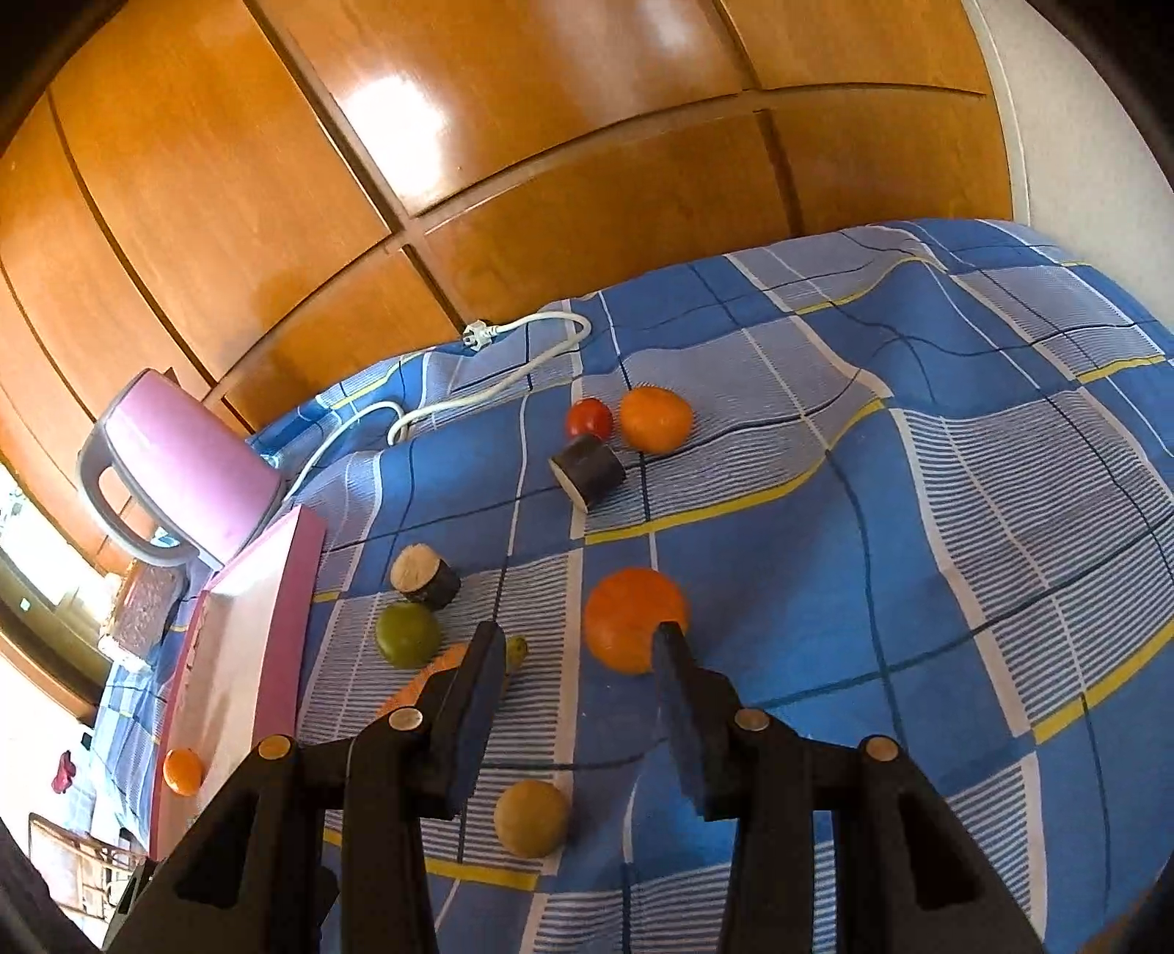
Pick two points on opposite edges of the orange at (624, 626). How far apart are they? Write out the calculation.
Physical span ≈ 3.9 cm
Edges: (596, 658), (668, 578)
Span in the image = √((668 - 596)² + (658 - 578)²) = 108 px
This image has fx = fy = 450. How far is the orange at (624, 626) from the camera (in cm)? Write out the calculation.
Depth = focal length · physical span / span in the image = 450 · 3.9 / 108 = 16.2 cm
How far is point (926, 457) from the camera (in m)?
0.152
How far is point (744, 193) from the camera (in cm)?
35.3
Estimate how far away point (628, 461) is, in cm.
25.2
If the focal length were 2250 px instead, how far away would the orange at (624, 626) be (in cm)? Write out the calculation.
Depth = focal length · physical span / span in the image = 2250 · 3.9 / 108 = 81.2 cm
